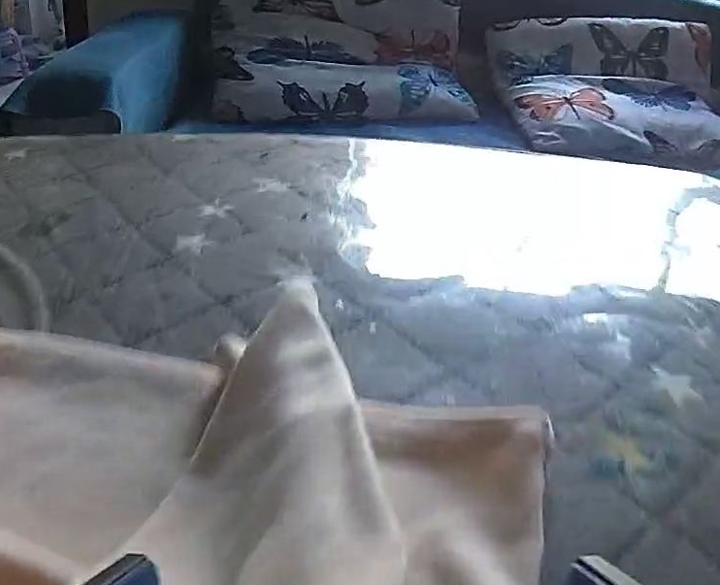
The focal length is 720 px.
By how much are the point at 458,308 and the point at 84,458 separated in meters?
0.193

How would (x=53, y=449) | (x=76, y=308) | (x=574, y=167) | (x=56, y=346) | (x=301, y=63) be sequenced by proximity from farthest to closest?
(x=301, y=63) → (x=574, y=167) → (x=76, y=308) → (x=56, y=346) → (x=53, y=449)

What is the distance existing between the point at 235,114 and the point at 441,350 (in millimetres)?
1332

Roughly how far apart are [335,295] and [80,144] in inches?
12.35

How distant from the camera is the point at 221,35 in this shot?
1.677 meters

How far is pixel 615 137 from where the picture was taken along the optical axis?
1.491 metres

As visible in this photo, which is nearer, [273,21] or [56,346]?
[56,346]

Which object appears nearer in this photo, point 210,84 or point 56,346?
point 56,346

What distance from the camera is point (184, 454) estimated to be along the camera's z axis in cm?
25.4

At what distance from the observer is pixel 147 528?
0.220 m

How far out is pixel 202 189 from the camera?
470mm

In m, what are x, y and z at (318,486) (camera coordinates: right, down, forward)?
(-0.013, 0.060, 0.220)

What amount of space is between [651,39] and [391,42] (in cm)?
66.3

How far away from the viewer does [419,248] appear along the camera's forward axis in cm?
40.9

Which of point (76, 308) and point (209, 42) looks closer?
point (76, 308)

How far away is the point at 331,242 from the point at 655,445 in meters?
0.213

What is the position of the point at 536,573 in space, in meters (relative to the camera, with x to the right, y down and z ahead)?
(0.056, 0.087, 0.209)

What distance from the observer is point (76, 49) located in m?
1.373

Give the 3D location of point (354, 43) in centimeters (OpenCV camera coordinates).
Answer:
(-1.3, -60.1, 166.3)

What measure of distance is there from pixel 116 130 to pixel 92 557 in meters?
1.115

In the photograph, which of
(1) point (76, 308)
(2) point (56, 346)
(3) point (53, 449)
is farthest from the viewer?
(1) point (76, 308)

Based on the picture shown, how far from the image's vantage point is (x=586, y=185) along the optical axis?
0.504 metres

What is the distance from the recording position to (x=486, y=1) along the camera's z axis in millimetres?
1720
